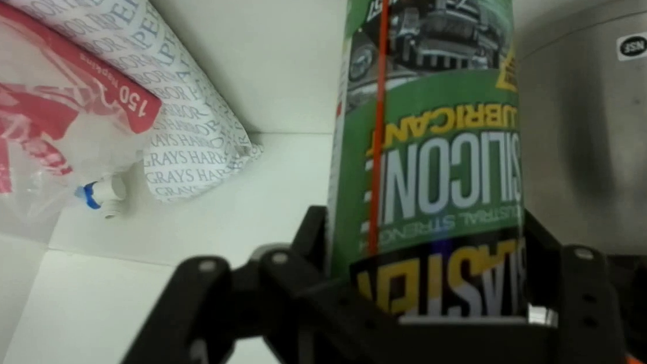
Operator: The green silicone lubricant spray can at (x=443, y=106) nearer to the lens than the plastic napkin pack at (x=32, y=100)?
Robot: yes
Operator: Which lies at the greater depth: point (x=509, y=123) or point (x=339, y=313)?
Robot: point (x=509, y=123)
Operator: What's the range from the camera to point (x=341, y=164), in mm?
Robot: 135 millimeters
